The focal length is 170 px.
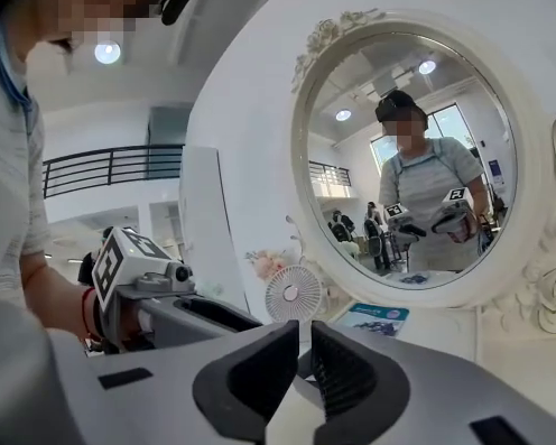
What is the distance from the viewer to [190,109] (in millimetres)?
3704

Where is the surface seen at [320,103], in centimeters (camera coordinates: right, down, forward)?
(10.8, -34.1, 42.4)

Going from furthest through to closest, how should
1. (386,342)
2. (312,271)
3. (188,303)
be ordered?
(312,271)
(188,303)
(386,342)

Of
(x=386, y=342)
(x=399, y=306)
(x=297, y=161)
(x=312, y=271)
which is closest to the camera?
(x=386, y=342)

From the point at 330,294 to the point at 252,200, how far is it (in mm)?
598

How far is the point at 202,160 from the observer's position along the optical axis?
120.0cm

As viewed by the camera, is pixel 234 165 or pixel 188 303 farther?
pixel 234 165

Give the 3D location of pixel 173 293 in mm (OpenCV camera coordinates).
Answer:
(-114, 72, 161)

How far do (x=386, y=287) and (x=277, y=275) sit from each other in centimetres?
26.6

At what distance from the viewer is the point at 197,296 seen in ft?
0.60

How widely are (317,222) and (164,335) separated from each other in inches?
15.76

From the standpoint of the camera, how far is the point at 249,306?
3.609ft

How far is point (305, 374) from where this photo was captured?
18.2 cm

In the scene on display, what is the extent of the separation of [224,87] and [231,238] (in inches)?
46.08

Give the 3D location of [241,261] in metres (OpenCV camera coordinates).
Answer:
(-0.238, 0.250, 1.076)

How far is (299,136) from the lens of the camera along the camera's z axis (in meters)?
0.47

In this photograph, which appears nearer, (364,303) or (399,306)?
(399,306)

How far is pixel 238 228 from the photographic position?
3.427ft

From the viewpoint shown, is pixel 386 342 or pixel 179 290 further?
pixel 179 290

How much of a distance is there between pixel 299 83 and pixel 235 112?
0.70 meters

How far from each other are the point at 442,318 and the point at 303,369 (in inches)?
8.89

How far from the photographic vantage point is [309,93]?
1.356 feet

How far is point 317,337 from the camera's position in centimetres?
8.2
